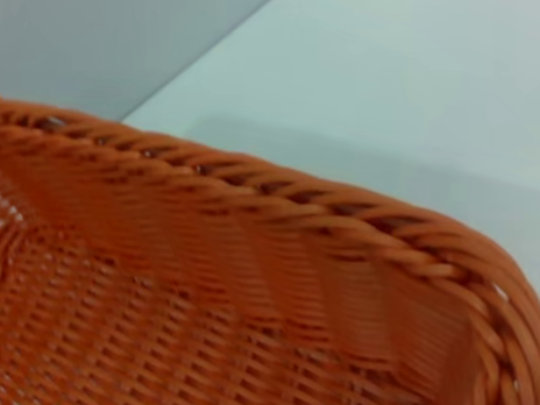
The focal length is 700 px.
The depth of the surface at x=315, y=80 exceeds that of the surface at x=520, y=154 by 7 cm.
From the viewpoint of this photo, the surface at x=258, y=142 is 38 cm away.
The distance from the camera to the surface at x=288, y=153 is 37 cm.
